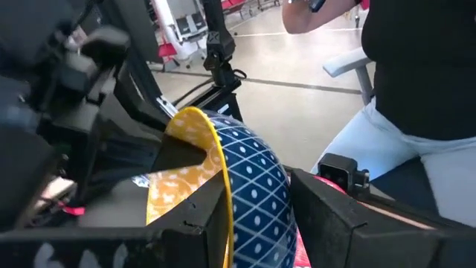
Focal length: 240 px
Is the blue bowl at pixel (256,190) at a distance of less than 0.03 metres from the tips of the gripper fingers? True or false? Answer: True.
